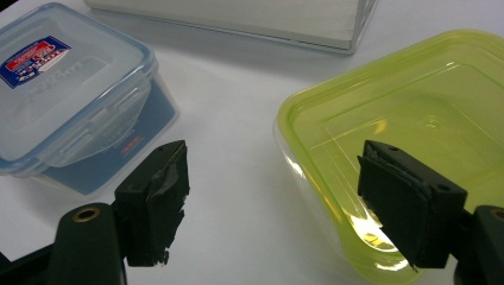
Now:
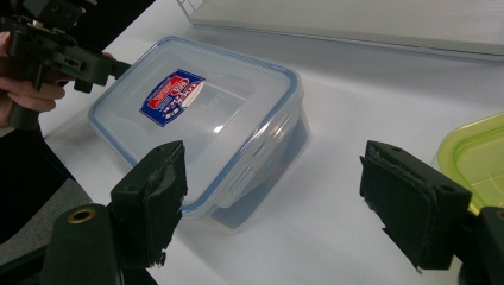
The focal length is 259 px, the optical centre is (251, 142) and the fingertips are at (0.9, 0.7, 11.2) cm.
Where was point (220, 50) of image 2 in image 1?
[92, 22]
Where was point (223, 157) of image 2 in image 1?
[62, 119]
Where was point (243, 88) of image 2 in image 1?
[101, 59]
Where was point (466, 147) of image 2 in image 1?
[300, 112]
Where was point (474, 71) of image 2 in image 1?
[328, 62]
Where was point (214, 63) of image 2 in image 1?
[84, 34]
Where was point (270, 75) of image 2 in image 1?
[129, 50]
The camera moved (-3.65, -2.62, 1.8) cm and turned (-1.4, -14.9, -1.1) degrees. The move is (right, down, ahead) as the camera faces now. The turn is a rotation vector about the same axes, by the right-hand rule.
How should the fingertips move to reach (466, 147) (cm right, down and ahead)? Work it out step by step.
Match in image 1: (300, 112)
Lens distortion: small
Corrected for the turn = (300, 112) rotated by (1.4, 14.9, 1.1) degrees = (376, 104)
Disparity in x = 376 - 466 = -90 px
Pixels from centre = 376 - 251 = 125 px
Depth = (focal length * move right - pixels from centre * move ahead) / disparity = (259 * (-3.65) - 125 * 1.8) / (-90) = (-945.35 - 225) / (-90) = -1170.35 / (-90) = 13.0 cm
Right of the camera = (x - centre x) * depth / focal length = (466 - 251) * 13.0 / 259 = 10.8 cm
Down from the camera = (y - centre y) * depth / focal length = (147 - 142) * 13.0 / 259 = 0.3 cm
Offset = (right, down, depth) - fingertips = (10.8, 0.3, 13.0) - (0.9, 0.7, 11.2) = (9.9, -0.4, 1.8) cm
Between the fingers? no
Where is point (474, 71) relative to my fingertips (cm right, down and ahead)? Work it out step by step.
Match in image 1: (328, 62)
Lens distortion: small
Corrected for the turn = (328, 62) rotated by (1.4, 14.9, 1.1) degrees = (412, 47)
Disparity in x = 412 - 474 = -62 px
Pixels from centre = 412 - 251 = 161 px
Depth = (focal length * move right - pixels from centre * move ahead) / disparity = (259 * (-3.65) - 161 * 1.8) / (-62) = (-945.35 - 289.8) / (-62) = -1235.15 / (-62) = 19.9 cm
Right of the camera ~ 17.3 cm
Down from the camera ~ -5.5 cm
Offset = (right, down, depth) - fingertips = (17.3, -5.5, 19.9) - (0.9, 0.7, 11.2) = (16.4, -6.2, 8.7) cm
Between the fingers? no
